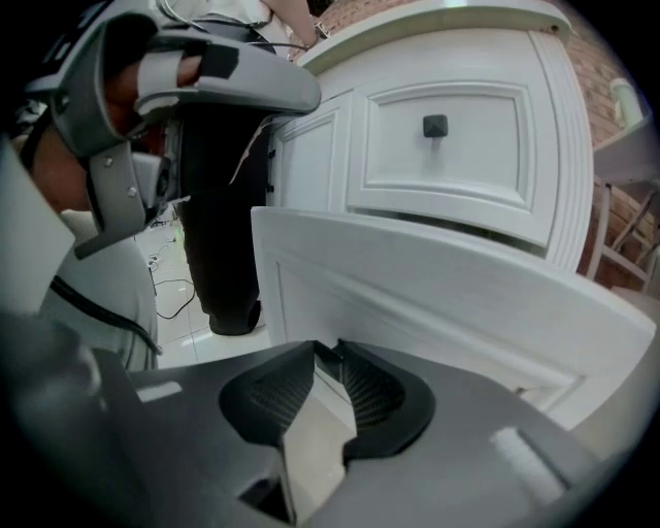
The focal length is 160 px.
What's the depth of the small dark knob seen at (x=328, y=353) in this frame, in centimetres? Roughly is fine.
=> It's 10 cm away.
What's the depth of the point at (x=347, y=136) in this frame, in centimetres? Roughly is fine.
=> It's 22 cm away.
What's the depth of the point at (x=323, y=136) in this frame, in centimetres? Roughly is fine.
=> It's 25 cm away.
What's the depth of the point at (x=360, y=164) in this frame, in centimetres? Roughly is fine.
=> It's 22 cm away.
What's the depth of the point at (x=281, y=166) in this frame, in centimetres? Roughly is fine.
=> It's 37 cm away.
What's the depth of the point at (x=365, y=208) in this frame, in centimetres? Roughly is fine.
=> It's 24 cm away.
